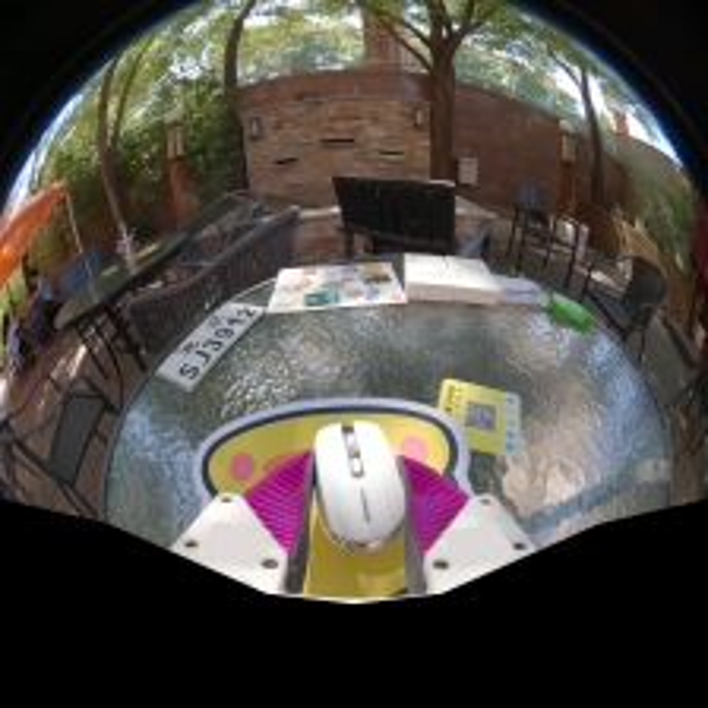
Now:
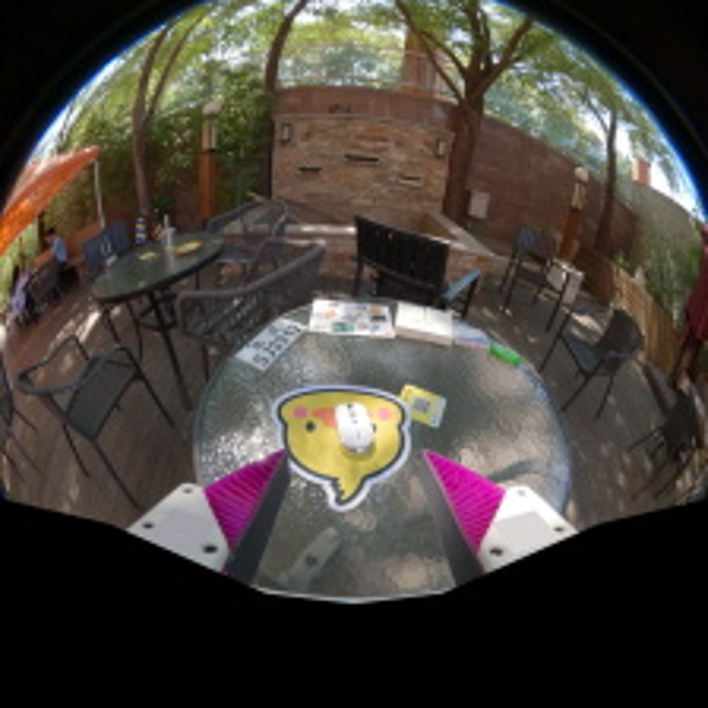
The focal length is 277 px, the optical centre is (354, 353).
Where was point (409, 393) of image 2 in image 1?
[452, 396]
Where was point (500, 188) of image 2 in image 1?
[487, 151]
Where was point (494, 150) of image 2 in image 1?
[474, 114]
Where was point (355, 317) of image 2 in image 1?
[341, 283]
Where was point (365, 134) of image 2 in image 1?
[337, 115]
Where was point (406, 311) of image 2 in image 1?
[418, 263]
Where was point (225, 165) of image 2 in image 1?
[197, 171]
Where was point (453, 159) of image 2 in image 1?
[434, 128]
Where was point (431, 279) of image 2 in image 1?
[439, 235]
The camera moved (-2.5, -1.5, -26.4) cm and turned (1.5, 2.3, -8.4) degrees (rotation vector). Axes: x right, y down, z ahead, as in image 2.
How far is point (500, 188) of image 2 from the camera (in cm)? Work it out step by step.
In image 1: (487, 151)
Lens distortion: too large to triangulate
Depth by eye ≈ 355.4 cm
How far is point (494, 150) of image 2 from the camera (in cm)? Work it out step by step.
In image 1: (474, 114)
Lens distortion: too large to triangulate
Depth by eye ≈ 311.5 cm
